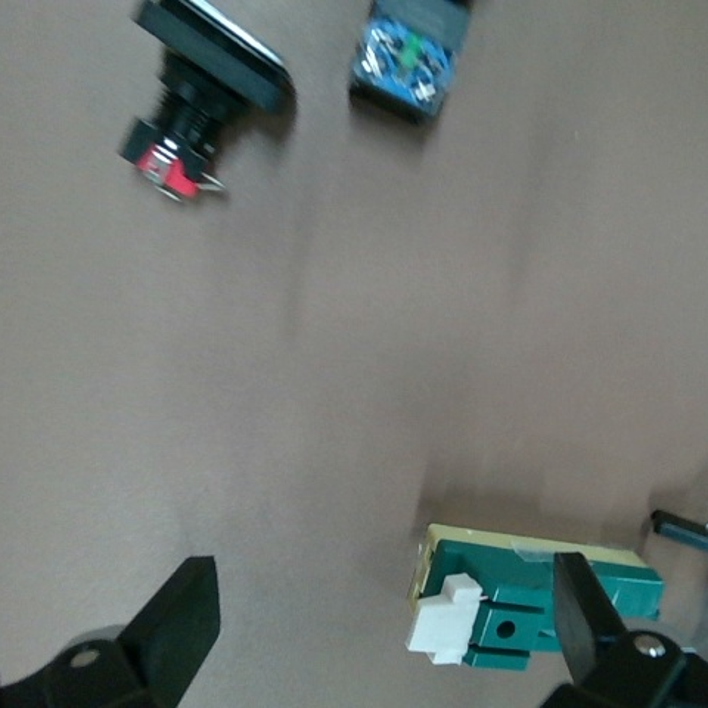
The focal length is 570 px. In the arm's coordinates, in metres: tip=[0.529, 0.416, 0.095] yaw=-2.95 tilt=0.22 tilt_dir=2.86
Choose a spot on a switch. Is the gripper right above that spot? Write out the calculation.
Switch: at (539, 599)
Going straight down, the gripper lands at: (355, 440)
Offset right in the image ≈ 0.073 m
Offset up in the image ≈ -0.063 m
Image right, in the arm's axes = (cos(yaw), sin(yaw)) = (cos(-2.95), sin(-2.95)) = (-0.982, -0.190)
Image up, in the arm's axes = (-sin(yaw), cos(yaw)) = (0.190, -0.982)
Move = offset right × image right + offset up × image up = 0.073 × (-0.982, -0.190) + (-0.063) × (0.190, -0.982) = (-0.084, 0.048) m
Goal = tip + move = (0.529, 0.416) + (-0.084, 0.048) = (0.445, 0.464) m
Distance to move = √((-0.084)² + 0.048²) = 0.097 m
Lined up (within 0.02 m)? 0.097 ≥ 0.02, so no
